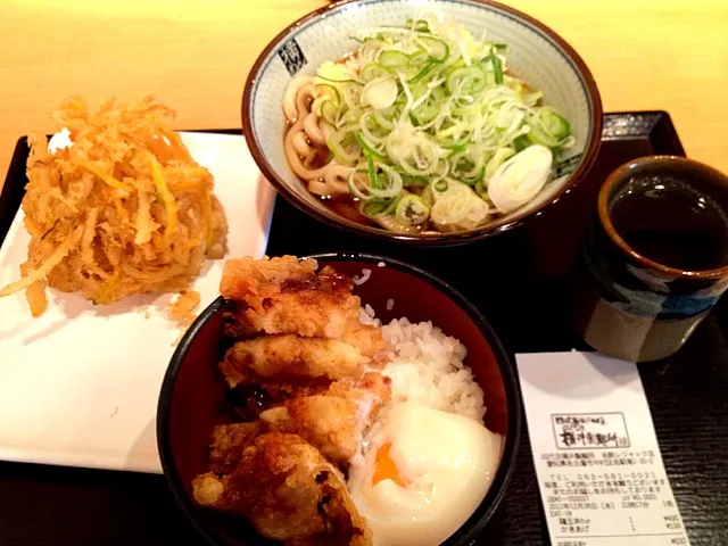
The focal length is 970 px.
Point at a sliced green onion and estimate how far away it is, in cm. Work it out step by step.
Location: (374, 182)
Opposite edges: (347, 181), (402, 183)
Span in the image = sqrt((402 - 347)**2 + (183 - 181)**2) = 55 px
Physical span ~ 3.0 cm
Depth = focal length * physical span / span in the image = 970 * 3.0 / 55 = 52.9 cm
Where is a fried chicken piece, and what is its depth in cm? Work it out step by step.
Location: (289, 390)
Opposite edges: (229, 399), (390, 382)
Span in the image = sqrt((390 - 229)**2 + (399 - 382)**2) = 162 px
Physical span ~ 7.0 cm
Depth = focal length * physical span / span in the image = 970 * 7.0 / 162 = 41.9 cm
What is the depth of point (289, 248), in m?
0.543
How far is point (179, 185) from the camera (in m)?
0.523
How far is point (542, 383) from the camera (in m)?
0.488
